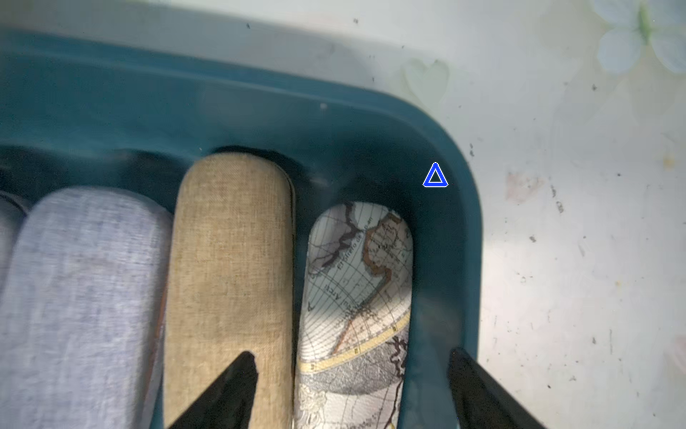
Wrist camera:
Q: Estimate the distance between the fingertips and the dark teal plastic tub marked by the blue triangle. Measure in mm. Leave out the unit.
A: 85
